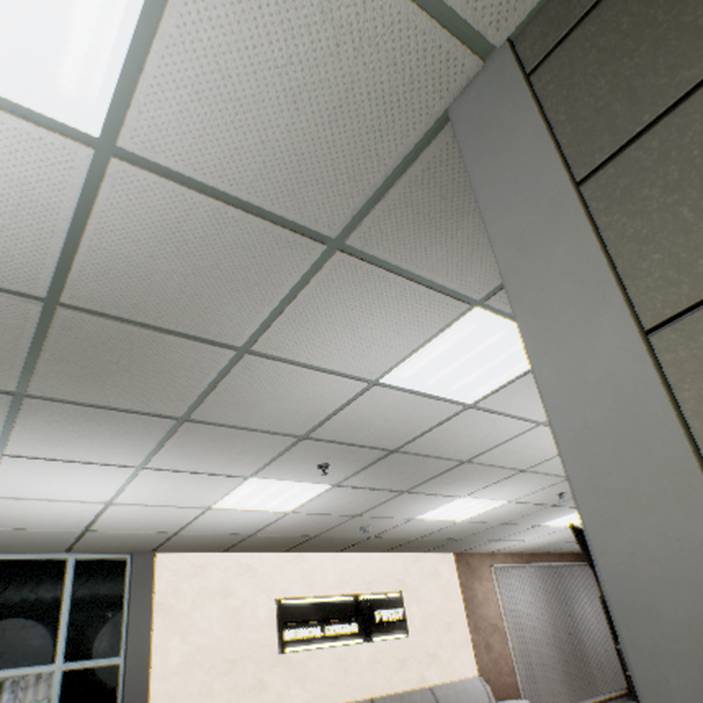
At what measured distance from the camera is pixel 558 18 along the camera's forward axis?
169cm

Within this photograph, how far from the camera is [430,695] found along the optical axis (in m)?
7.95

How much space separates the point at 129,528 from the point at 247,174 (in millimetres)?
5114

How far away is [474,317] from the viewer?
3.18 m

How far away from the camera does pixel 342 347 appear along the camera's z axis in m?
3.28

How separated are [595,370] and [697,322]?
0.77ft

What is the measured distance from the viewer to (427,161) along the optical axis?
7.19ft

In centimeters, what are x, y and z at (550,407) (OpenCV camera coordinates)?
(52, 15, 133)

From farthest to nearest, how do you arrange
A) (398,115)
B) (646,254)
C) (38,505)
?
(38,505), (398,115), (646,254)

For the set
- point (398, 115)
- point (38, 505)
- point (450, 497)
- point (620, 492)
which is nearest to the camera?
point (620, 492)

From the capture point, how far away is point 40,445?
3.90 m

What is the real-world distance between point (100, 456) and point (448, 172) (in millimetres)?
3477

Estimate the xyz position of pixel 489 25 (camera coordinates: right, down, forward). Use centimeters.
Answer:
(46, -105, 178)

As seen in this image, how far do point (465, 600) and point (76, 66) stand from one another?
33.5 ft

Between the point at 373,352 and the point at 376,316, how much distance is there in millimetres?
385

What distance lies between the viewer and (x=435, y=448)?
4999 mm

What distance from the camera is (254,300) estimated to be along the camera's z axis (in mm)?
2798

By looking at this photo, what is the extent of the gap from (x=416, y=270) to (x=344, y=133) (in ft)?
2.92

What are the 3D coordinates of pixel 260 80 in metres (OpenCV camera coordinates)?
(-0.30, -0.89, 1.85)

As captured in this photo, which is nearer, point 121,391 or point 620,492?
point 620,492

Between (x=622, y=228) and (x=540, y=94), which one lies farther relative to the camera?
(x=540, y=94)

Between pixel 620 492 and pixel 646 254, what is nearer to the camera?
pixel 620 492

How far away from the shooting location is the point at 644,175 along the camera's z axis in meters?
1.31
